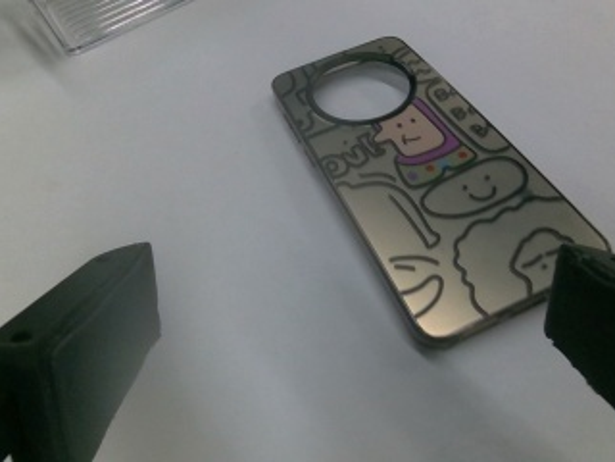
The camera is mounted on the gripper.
Out of the phone case @ column 439, row 187 and the white table @ column 196, row 193, closest to the camera is the phone case.
The estimated depth of point column 439, row 47 from the camera is 23.7 centimetres.
Of point column 477, row 43 and point column 66, row 385, the one in front from the camera's view is point column 66, row 385.
